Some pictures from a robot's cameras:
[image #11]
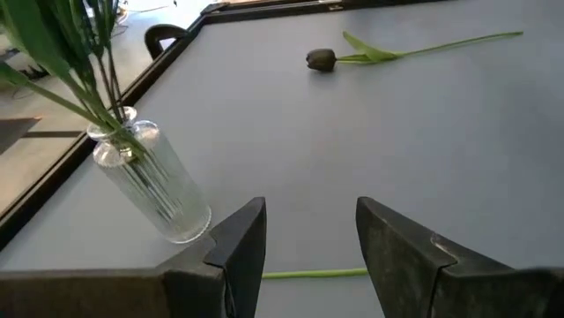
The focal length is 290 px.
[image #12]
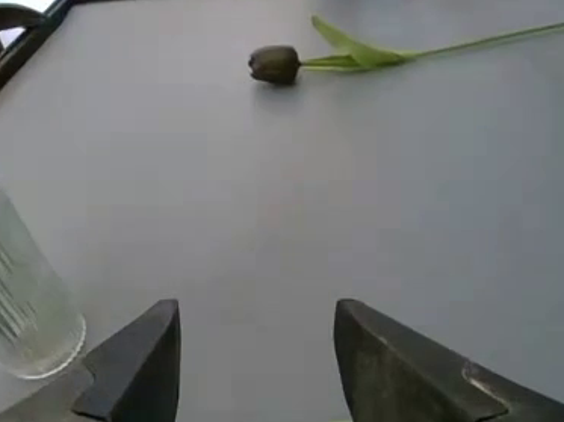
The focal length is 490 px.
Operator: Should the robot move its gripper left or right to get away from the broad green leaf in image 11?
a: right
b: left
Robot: b
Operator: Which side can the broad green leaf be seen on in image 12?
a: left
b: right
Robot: b
